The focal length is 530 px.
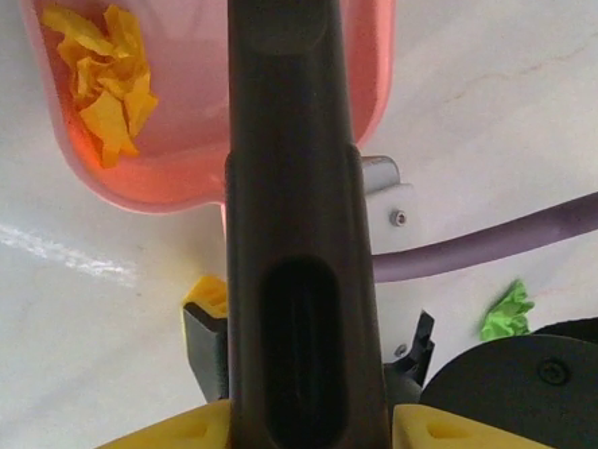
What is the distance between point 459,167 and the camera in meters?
0.34

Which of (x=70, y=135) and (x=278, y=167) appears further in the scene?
(x=70, y=135)

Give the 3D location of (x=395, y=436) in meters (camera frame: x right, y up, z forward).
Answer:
(0.016, -0.035, 0.086)

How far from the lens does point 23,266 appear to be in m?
0.22

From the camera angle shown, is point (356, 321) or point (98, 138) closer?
point (356, 321)

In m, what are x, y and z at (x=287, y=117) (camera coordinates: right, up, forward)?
(-0.002, 0.018, 0.088)

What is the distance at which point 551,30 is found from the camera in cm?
31.4

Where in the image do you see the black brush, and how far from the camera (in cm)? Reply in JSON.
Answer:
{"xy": [292, 178], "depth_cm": 8.5}

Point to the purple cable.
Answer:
(555, 233)

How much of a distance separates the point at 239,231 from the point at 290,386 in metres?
0.03

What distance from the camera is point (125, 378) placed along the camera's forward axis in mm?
285

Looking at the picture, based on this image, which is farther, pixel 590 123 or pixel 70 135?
pixel 590 123

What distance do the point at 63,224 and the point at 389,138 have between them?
0.17m

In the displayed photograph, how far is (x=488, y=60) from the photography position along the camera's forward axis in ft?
0.98

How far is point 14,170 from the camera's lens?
198 millimetres

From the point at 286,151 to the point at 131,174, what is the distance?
0.425 feet

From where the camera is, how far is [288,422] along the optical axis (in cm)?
7.8

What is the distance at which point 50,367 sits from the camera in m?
0.26

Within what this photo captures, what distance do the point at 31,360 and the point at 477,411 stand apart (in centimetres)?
21.6
